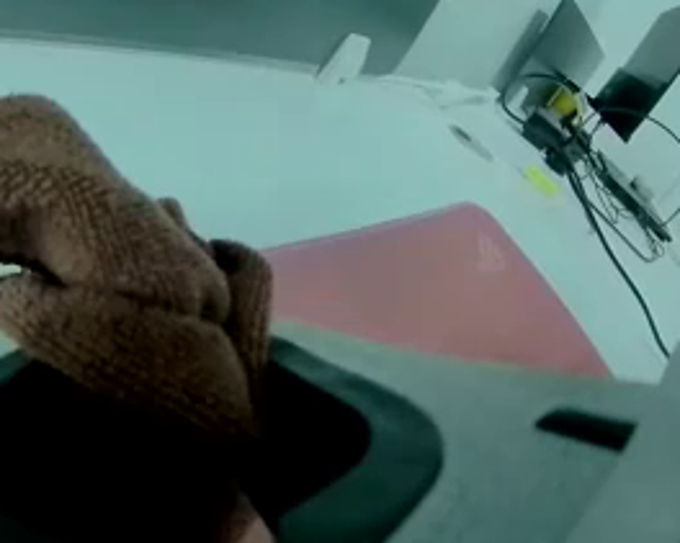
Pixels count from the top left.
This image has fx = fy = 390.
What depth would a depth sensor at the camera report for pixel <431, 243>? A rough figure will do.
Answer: approx. 29 cm
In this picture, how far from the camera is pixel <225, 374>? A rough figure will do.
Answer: approx. 8 cm
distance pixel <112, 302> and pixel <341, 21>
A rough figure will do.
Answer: approx. 35 cm
